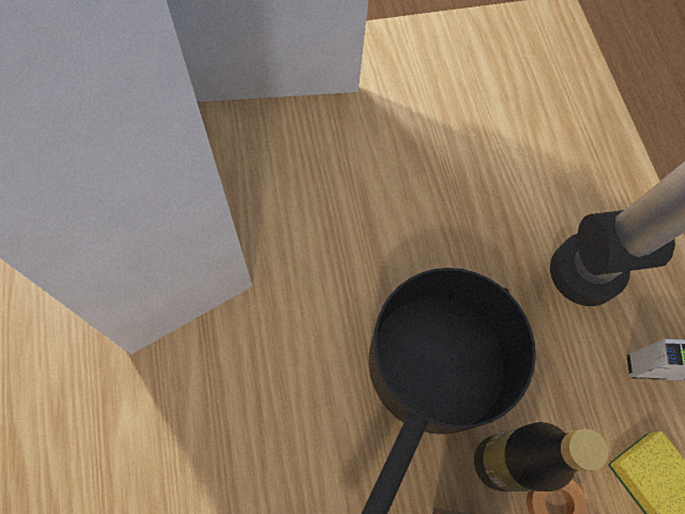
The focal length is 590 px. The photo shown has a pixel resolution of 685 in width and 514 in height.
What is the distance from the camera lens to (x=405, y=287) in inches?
25.48

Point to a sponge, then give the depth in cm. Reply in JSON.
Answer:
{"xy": [663, 479], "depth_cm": 63.3}

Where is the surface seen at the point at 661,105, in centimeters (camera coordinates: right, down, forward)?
(106.4, -50.4, 195.3)

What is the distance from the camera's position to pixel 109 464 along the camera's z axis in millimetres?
644

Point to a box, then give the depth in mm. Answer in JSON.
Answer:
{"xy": [678, 360], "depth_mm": 627}

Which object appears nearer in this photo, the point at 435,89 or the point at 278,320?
the point at 278,320

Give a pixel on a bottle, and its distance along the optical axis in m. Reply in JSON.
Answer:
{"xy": [537, 457], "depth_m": 0.502}

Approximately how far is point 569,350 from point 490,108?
0.35m

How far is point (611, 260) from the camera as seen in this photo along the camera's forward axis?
622mm

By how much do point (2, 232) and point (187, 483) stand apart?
0.37 metres

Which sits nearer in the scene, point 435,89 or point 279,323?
point 279,323

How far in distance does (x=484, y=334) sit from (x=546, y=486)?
224 mm

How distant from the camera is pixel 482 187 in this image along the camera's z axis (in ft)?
2.60

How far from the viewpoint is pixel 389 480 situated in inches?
21.63

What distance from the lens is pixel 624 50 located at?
203.1 centimetres

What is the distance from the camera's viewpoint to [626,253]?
0.62 m

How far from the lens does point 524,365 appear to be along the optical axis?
0.63 meters

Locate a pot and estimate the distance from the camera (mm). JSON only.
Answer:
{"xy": [445, 362], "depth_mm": 697}

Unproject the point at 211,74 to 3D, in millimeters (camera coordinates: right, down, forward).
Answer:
(-170, -237, 768)

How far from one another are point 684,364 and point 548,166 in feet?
1.02
